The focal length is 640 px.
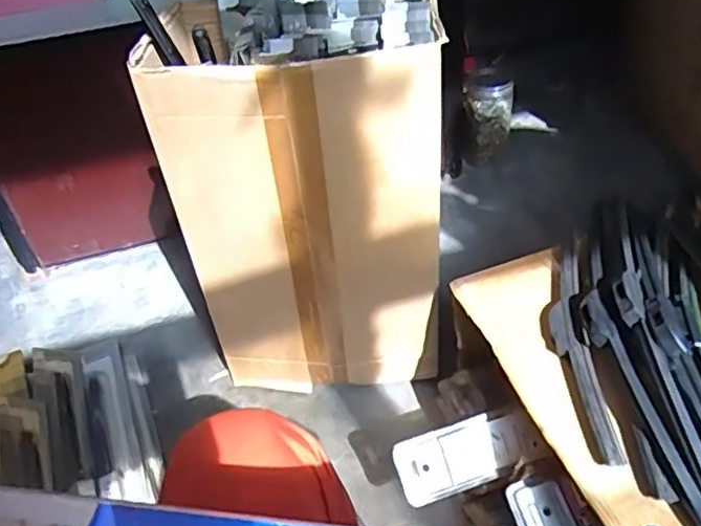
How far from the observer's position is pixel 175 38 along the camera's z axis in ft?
2.654

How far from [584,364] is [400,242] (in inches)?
10.30

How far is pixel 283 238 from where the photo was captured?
80.0 cm

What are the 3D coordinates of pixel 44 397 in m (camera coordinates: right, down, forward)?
(-0.444, 0.195, 0.936)

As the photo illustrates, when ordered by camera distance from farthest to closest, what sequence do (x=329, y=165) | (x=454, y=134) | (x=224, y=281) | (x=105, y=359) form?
1. (x=454, y=134)
2. (x=105, y=359)
3. (x=224, y=281)
4. (x=329, y=165)

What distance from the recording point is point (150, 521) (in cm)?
25.6

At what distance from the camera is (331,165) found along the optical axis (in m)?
0.735

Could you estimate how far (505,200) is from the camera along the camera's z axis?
1.366 metres

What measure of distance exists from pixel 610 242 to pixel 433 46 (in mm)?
345

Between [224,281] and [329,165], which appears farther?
[224,281]

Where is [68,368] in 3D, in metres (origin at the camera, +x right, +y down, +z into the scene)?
(-0.441, 0.164, 1.006)

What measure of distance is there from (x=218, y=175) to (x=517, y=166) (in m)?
0.845

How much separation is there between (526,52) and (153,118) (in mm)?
1214

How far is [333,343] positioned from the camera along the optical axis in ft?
3.102

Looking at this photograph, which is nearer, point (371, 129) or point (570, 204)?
point (371, 129)

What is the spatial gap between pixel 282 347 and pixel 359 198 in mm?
303

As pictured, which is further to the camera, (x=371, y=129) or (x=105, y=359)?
(x=105, y=359)

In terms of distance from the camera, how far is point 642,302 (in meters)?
0.695

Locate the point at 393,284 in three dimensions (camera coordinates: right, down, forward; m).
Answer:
(0.058, 0.028, 0.871)

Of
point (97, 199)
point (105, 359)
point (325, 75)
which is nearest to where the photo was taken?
point (325, 75)

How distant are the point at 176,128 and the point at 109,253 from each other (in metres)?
0.698

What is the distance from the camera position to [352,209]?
0.782 m

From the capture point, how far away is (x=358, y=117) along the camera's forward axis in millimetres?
693
